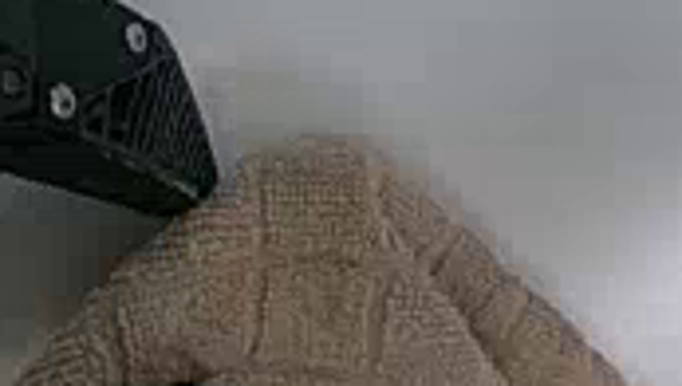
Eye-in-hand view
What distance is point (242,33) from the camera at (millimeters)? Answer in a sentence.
From the viewpoint of this photo, point (242,33) is 230 mm away.
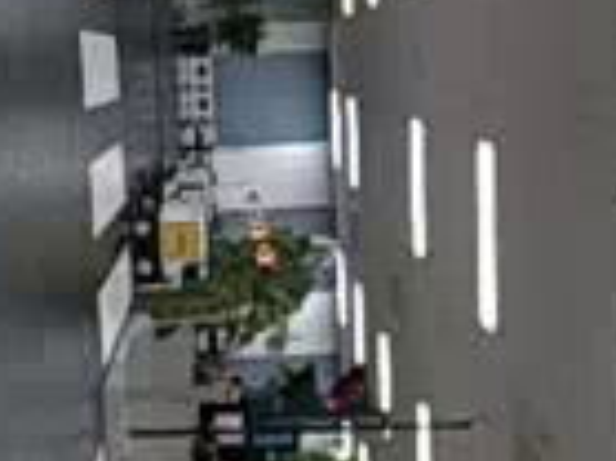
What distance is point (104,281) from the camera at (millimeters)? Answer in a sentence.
From the viewpoint of this photo, point (104,281) is 7024 mm away.
